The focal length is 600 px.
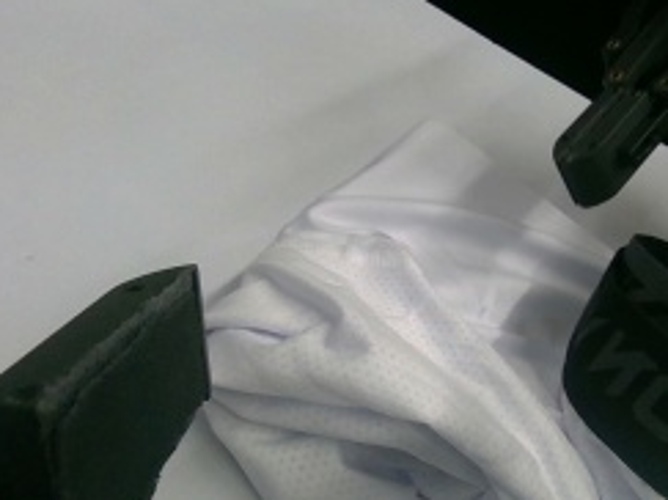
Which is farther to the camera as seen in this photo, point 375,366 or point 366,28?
point 366,28

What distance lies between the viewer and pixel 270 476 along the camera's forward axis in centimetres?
15.2

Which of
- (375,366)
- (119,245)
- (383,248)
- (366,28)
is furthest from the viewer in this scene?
(366,28)

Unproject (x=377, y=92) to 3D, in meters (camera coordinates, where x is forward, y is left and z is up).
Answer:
(0.342, -0.026, 0.090)

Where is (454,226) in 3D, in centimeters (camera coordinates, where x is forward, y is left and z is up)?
(26.7, -5.5, 1.1)

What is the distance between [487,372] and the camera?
0.162 metres

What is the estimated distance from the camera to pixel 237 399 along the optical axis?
154 mm

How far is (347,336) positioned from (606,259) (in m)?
0.195

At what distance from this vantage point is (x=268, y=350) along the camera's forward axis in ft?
0.481

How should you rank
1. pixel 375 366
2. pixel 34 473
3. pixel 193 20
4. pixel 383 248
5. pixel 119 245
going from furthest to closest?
pixel 193 20 > pixel 119 245 > pixel 383 248 > pixel 375 366 > pixel 34 473

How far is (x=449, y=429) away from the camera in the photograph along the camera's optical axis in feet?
0.446

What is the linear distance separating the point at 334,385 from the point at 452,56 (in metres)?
0.333

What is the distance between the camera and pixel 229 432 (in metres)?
0.156

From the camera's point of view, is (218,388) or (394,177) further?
(394,177)

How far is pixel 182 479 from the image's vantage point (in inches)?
6.06

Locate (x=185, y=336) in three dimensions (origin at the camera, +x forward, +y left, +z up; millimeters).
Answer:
(90, 21, -13)

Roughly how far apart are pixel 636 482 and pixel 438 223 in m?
0.137

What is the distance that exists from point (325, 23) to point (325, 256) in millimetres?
251

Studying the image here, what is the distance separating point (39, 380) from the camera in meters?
0.065

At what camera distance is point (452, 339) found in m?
0.168

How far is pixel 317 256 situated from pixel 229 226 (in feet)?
0.194

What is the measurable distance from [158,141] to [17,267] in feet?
0.267
